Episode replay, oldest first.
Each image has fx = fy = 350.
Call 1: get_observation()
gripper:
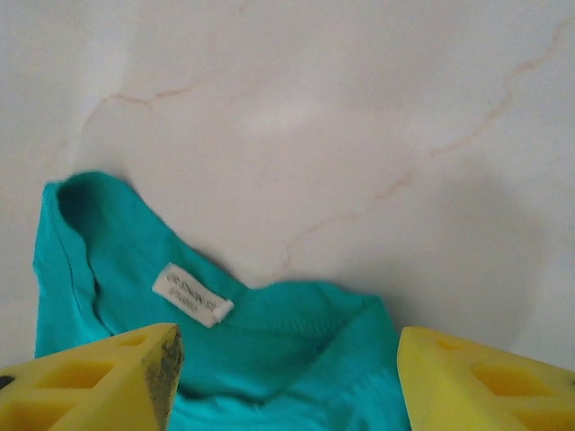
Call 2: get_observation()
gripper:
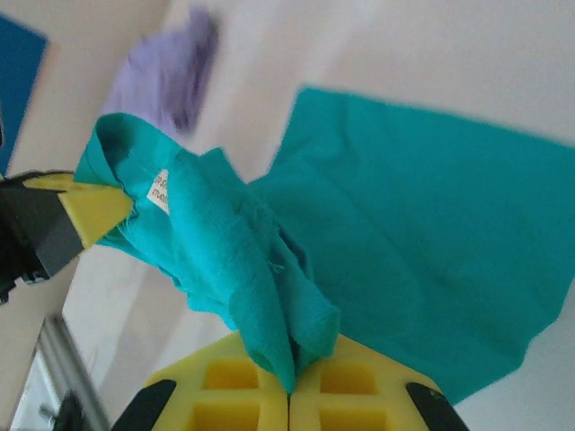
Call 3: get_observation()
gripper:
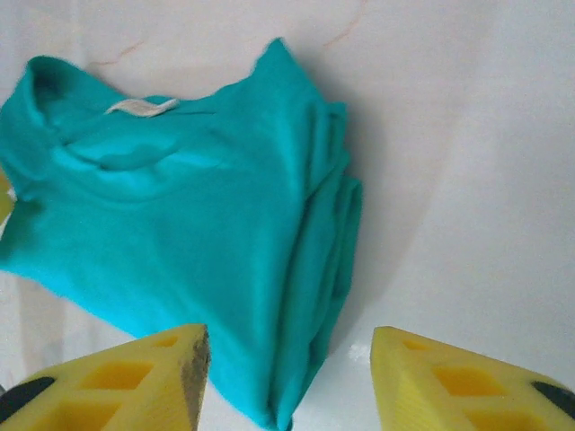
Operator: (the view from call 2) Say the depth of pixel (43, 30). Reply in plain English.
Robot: About 56.1 cm from the camera.
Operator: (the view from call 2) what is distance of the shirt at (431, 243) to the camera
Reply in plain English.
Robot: That's 21.2 cm.
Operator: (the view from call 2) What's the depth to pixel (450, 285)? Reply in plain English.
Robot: Close to 19.9 cm.
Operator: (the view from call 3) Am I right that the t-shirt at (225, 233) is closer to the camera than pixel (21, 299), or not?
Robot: yes
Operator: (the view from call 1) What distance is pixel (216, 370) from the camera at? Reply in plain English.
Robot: 14.9 cm from the camera.
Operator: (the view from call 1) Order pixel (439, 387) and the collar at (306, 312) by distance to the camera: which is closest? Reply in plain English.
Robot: Closer: pixel (439, 387)
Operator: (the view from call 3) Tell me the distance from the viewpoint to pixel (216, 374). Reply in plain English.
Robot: The depth is 14.1 cm.
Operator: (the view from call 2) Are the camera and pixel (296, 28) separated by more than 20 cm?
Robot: yes
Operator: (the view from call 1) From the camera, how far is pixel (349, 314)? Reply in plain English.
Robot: Pixel (349, 314) sits about 14.4 cm away.
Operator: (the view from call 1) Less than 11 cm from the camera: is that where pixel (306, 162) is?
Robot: no
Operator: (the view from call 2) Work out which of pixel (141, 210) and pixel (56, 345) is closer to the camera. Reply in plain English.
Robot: pixel (141, 210)
